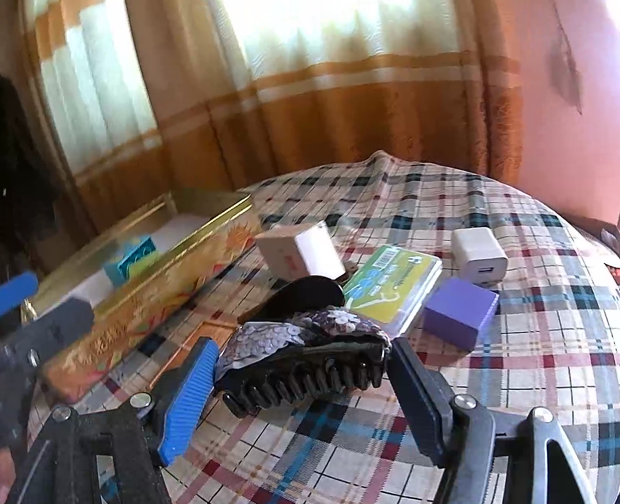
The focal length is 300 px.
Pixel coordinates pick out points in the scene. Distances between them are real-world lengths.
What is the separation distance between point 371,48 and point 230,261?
0.553 m

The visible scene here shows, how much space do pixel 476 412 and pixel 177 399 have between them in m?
0.084

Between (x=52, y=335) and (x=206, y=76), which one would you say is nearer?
(x=52, y=335)

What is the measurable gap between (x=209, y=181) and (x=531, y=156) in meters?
0.928

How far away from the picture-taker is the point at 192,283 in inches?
10.28

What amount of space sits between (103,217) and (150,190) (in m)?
0.484

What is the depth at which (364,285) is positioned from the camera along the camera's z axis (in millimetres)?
189

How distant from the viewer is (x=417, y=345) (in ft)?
0.552

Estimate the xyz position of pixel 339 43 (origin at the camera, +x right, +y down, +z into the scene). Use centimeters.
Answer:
(7.4, -49.6, 56.8)

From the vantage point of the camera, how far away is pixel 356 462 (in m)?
0.114

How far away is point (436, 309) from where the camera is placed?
0.538ft

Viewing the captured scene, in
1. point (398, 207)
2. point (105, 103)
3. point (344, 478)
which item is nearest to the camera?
point (344, 478)

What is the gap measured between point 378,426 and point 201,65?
894 millimetres

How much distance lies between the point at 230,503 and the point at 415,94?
29.24 inches

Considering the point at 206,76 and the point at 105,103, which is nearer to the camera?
the point at 206,76

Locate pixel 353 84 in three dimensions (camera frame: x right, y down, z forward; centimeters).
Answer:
(10.2, -39.1, 60.3)

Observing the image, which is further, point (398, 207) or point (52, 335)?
point (398, 207)

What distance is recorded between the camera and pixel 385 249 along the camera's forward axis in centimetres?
21.8

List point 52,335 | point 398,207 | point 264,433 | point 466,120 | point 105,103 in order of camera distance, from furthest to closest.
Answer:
1. point 105,103
2. point 466,120
3. point 398,207
4. point 264,433
5. point 52,335

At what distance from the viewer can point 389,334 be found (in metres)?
0.156

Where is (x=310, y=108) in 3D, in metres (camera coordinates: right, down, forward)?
(0.004, -0.359, 0.673)

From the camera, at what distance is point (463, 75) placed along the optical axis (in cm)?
47.1

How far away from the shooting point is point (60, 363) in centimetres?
15.1
